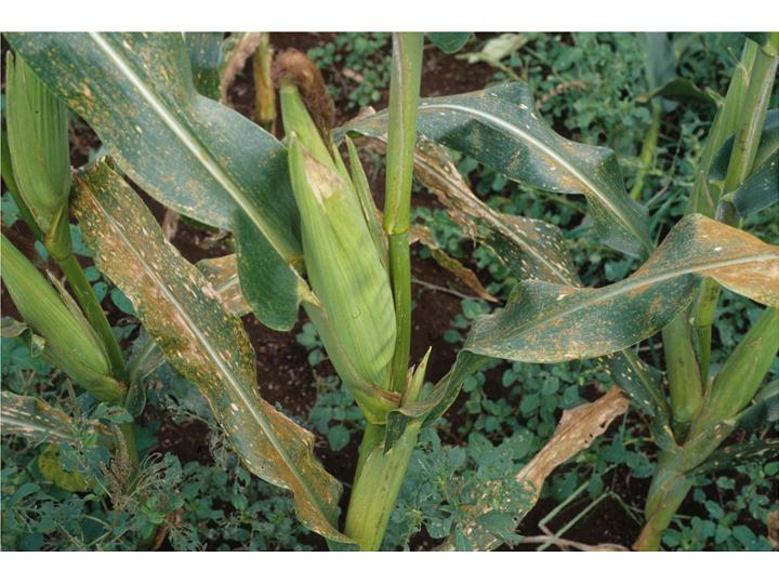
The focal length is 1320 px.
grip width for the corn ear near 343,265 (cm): 6
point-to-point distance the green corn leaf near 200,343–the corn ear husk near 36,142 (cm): 23
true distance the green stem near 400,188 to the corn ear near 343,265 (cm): 9
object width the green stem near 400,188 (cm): 2
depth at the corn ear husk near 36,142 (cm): 114
